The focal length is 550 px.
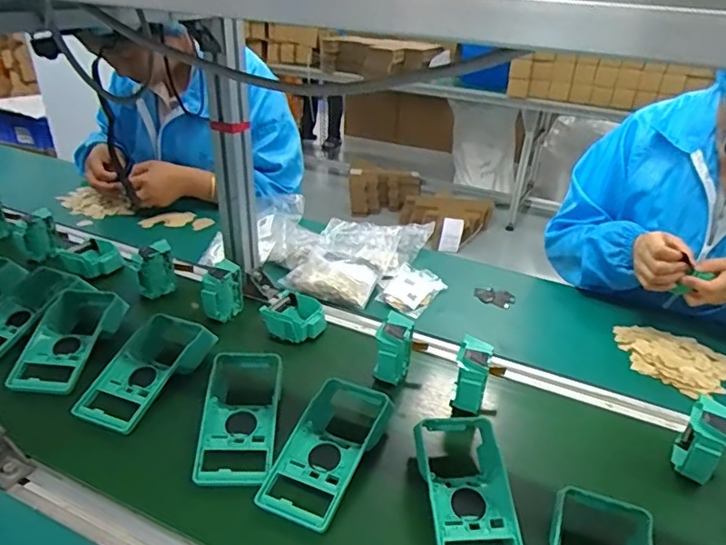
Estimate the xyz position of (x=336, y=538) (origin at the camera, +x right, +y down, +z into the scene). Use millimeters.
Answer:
(-26, 258, 505)

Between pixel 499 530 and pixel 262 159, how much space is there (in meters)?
0.937

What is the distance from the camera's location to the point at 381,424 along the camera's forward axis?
0.589 m

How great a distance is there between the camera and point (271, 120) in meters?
1.210

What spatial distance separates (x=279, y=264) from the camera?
0.974 metres

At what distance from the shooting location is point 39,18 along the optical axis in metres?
0.507

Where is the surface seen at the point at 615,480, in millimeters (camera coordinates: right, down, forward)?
(287, 236, 596)

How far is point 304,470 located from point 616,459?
0.362 metres

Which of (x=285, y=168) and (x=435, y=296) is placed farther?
(x=285, y=168)

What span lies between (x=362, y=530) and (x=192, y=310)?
520mm

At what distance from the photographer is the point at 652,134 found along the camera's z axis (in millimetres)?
920

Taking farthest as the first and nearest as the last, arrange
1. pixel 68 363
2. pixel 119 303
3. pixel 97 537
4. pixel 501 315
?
pixel 501 315, pixel 119 303, pixel 68 363, pixel 97 537

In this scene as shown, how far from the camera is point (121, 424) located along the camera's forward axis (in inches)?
24.41

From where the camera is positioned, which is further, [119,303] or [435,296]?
[435,296]

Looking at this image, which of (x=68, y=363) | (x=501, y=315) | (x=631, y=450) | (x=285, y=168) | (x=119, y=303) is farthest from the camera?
(x=285, y=168)

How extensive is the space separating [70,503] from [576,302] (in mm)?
807

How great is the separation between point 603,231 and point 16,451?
886 millimetres

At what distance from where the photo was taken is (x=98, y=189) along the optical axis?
1.236 metres

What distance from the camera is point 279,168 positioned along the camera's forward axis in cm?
122.8

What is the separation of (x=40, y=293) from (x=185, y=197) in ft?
1.382

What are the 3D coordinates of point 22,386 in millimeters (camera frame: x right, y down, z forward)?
(-425, 144, 676)

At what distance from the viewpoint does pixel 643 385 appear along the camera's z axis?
740mm

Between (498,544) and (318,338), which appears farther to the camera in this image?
(318,338)
